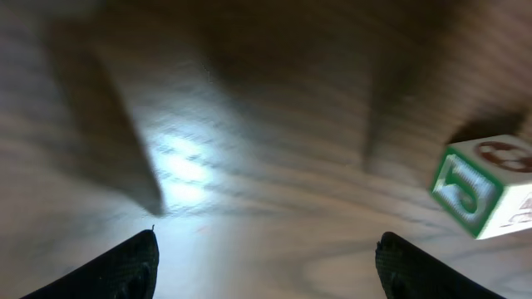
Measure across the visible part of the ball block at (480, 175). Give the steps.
Real span ≈ 4.1 cm
Edge pixels: (480, 139), (480, 238)
Span in the image = 238 - 139 = 99 px
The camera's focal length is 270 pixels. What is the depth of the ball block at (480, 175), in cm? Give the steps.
Depth = focal length * real span / span in the image = 270 * 4.1 / 99 = 11.2 cm
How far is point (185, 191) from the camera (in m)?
0.10
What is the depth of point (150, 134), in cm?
8.5
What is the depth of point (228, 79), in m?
0.08
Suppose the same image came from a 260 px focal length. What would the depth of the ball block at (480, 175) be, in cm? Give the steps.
Depth = focal length * real span / span in the image = 260 * 4.1 / 99 = 10.8 cm
